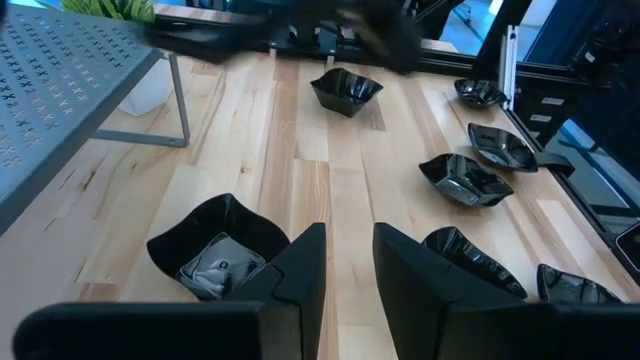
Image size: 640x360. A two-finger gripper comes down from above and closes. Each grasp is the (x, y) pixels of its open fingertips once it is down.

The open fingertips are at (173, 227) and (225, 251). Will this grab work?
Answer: Yes

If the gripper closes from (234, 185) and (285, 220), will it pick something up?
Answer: No

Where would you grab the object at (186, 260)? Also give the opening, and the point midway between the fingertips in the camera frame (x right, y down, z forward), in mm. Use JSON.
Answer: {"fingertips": [[164, 229], [213, 277]], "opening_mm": 69, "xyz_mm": [-115, 60, 277]}

